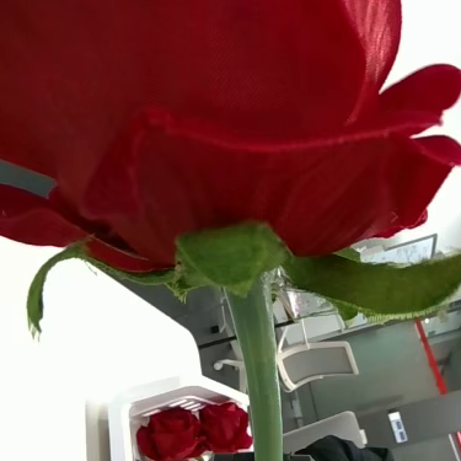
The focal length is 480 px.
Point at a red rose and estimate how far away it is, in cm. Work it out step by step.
Pixel: (170, 437)
Endpoints: (138, 444), (199, 429)
Apparent size = √((199 - 138)² + (444 - 429)²) = 63 px
Actual size ≈ 8.0 cm
Distance from the camera = focal length × actual size / apparent size = 480 × 8.0 / 63 = 61.0 cm
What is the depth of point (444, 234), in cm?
410.6
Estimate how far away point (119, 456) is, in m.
0.53
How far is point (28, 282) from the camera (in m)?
0.51
